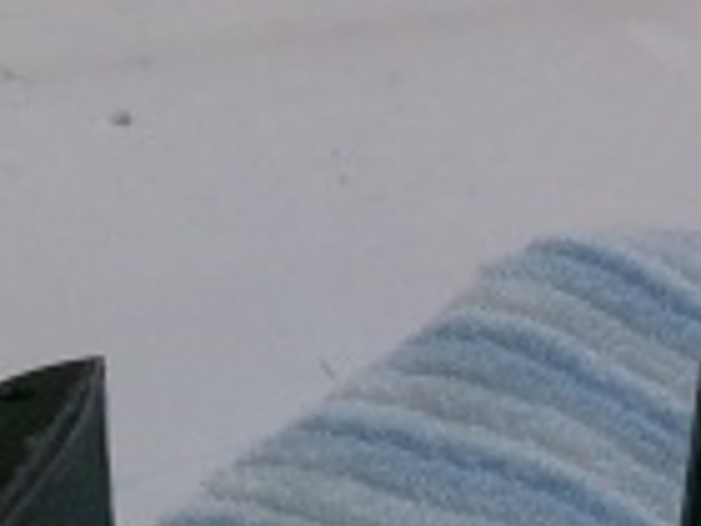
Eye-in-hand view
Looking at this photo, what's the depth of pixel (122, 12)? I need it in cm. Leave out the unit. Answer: 33.1
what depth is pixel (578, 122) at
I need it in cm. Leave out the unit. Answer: 32.0
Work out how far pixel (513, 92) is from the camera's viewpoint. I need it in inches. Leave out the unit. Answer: 13.0
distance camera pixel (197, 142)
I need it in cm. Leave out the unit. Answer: 27.9
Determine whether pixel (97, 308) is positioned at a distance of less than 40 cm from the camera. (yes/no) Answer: Yes.
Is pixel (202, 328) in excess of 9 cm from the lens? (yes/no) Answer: Yes.
